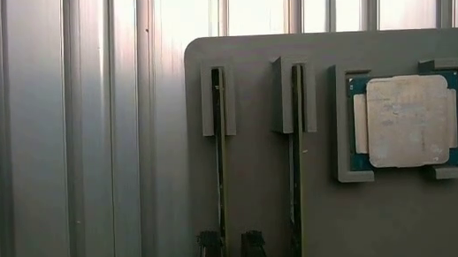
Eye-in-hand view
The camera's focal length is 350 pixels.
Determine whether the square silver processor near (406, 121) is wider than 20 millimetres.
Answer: Yes
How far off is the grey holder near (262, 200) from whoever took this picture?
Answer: Approximately 18.0 centimetres
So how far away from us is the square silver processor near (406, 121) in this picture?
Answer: Approximately 16.3 centimetres
